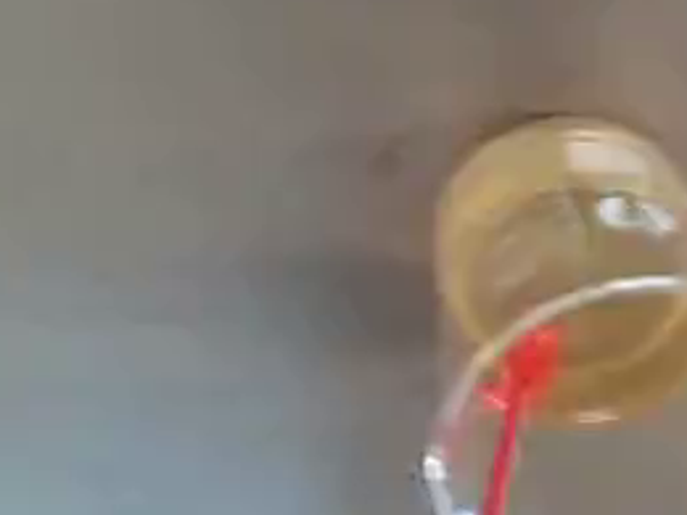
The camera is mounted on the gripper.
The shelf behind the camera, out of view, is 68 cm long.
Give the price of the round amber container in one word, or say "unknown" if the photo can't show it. Unknown
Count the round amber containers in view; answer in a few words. One round container
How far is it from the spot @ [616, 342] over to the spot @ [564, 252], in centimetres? 6.6cm
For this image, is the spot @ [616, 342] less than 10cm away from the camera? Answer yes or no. no
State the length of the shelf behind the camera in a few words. 68 cm
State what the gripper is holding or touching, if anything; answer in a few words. Can't tell for certain
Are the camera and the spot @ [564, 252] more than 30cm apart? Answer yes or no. no
